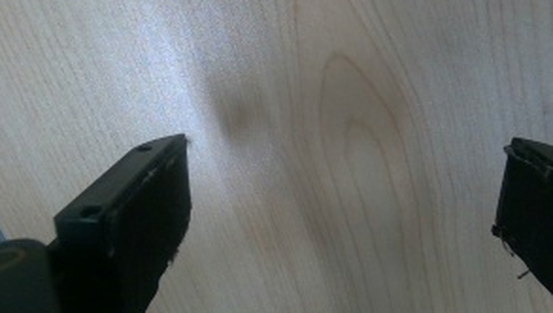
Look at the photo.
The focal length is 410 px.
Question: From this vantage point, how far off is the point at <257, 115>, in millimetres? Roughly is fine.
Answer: 132 millimetres

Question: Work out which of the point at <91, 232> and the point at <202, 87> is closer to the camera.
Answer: the point at <91, 232>

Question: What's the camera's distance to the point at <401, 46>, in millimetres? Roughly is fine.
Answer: 123 millimetres

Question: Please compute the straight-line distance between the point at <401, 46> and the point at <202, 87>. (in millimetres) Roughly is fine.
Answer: 63 millimetres

